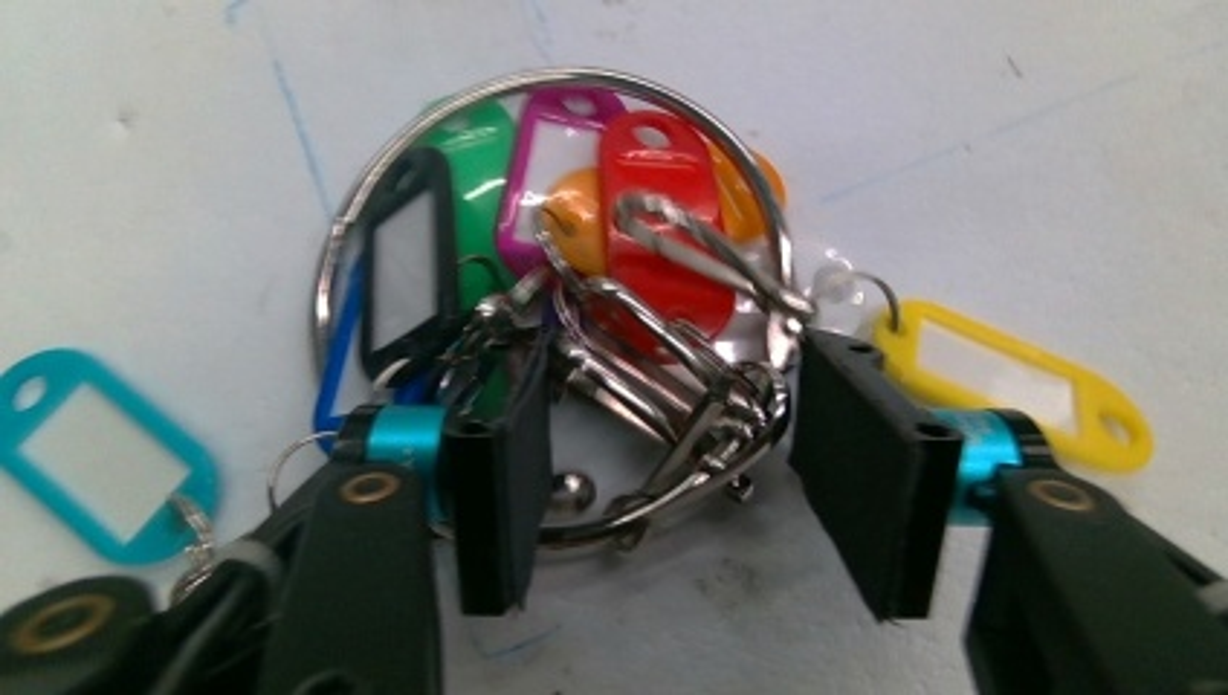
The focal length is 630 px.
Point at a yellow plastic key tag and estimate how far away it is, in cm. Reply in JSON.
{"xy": [960, 366], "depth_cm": 11.3}
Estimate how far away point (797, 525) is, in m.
0.106
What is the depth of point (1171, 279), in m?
0.119
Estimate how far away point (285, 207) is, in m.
0.124
